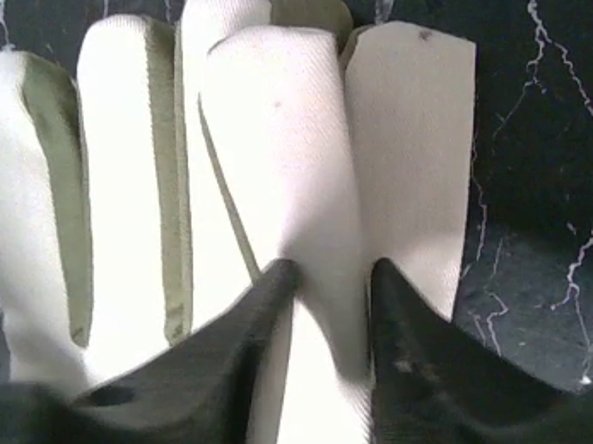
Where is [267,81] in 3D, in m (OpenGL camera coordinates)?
(-0.006, 0.030, -0.140)

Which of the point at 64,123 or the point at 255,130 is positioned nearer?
the point at 255,130

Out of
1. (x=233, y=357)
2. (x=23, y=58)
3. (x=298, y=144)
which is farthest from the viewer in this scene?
(x=23, y=58)

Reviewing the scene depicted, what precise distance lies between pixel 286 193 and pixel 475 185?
5.0 cm

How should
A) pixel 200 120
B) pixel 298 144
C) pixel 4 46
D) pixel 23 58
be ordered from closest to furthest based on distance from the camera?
pixel 298 144 → pixel 200 120 → pixel 23 58 → pixel 4 46

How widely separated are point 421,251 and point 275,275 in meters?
0.04

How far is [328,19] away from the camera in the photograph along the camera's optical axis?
0.524 ft

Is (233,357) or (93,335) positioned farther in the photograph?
(93,335)

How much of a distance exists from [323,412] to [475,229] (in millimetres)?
57

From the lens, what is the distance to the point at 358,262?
14.6 cm

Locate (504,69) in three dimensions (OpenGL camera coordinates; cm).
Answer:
(5.0, 3.7, -15.6)

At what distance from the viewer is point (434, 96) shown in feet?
0.50

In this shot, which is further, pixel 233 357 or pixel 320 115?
pixel 320 115

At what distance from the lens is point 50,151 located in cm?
18.2

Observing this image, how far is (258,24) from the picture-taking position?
0.499ft

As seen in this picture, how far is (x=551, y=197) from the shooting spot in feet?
0.51

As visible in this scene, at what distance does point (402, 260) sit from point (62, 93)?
0.332ft

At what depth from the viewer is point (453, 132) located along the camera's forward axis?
0.15 m

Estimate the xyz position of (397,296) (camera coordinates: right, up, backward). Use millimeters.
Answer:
(18, -13, -115)

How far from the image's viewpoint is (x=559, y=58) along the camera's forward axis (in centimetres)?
15.0

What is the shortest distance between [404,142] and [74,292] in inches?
4.19

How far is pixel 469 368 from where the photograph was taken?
3.35 inches
